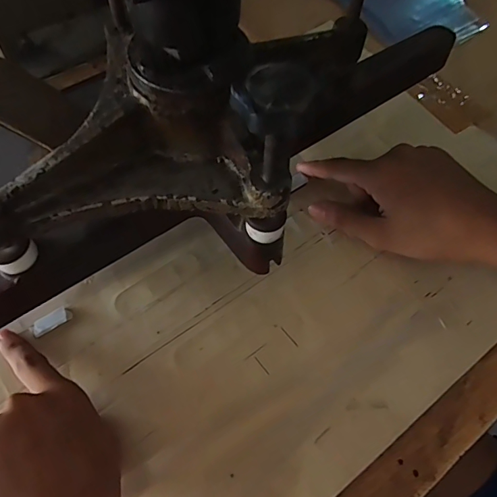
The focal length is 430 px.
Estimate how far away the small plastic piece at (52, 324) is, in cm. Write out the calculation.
Edges: (32, 332), (68, 312)
True size: about 2.8 cm
Size in the image = sqrt((68 - 32)^2 + (332 - 312)^2) = 41 px
Distance = focal length * true size / size in the image = 430 * 2.8 / 41 = 29.4 cm
